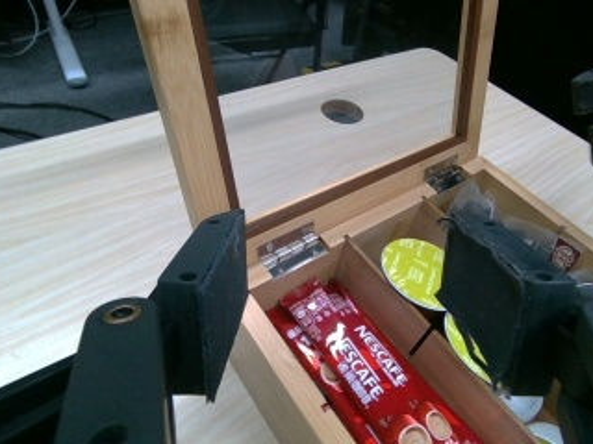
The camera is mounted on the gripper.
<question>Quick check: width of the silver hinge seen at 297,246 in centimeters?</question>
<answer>Something like 2.0 cm.</answer>
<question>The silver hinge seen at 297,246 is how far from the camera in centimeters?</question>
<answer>22.9 cm or so.</answer>
